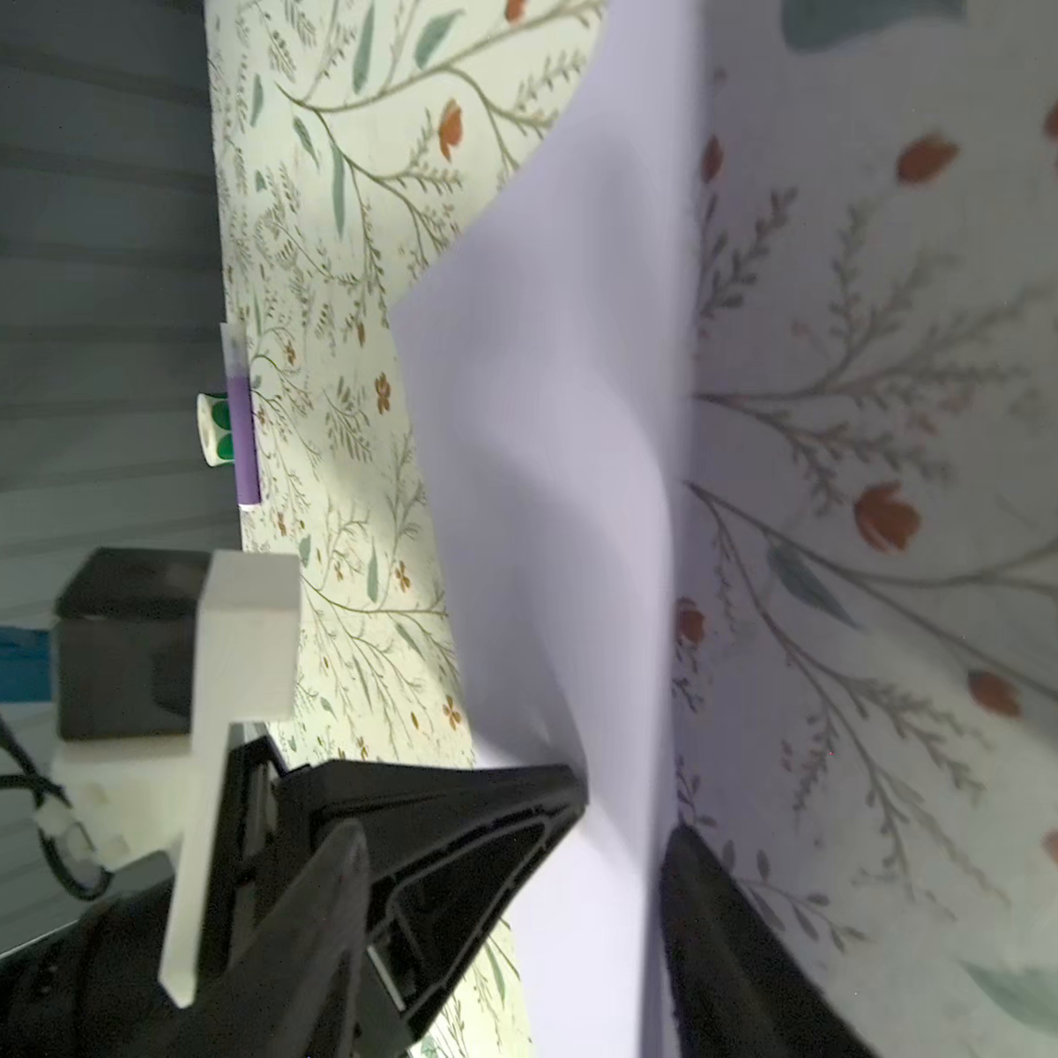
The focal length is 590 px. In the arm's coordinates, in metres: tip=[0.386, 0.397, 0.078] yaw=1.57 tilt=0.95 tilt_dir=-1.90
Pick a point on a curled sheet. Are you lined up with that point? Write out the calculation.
Curled sheet: pixel (541, 336)
Going straight down, the gripper lands at: (762, 720)
Error right in the image: about -0.078 m
Error up in the image: about 0.084 m
Image right, in the arm's axes = (cos(yaw), sin(yaw)) = (cos(1.57), sin(1.57)) = (0.001, 1.000)
Image up, in the arm's axes = (-sin(yaw), cos(yaw)) = (-1.000, 0.001)
Move = error right * image right + error up * image up = -0.078 * (0.001, 1.000) + 0.084 * (-1.000, 0.001) = (-0.084, -0.078) m
Goal = tip + move = (0.386, 0.397) + (-0.084, -0.078) = (0.302, 0.319) m
Distance to move = sqrt((-0.084)^2 + (-0.078)^2) = 0.115 m
Lined up (within 0.02 m)? 0.115 >= 0.02, so no
